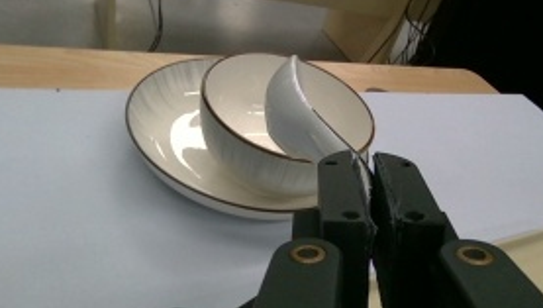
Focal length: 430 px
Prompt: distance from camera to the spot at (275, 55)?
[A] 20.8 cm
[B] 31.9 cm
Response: B

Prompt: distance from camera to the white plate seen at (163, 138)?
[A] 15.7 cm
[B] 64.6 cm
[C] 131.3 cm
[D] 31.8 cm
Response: D

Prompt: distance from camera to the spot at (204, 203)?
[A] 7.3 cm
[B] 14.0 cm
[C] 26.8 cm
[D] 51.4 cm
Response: C

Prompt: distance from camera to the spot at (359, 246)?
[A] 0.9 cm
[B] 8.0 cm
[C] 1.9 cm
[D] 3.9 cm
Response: B

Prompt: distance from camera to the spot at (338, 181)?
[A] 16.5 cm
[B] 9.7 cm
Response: B

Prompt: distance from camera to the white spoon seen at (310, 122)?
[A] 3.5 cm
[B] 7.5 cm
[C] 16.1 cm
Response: C

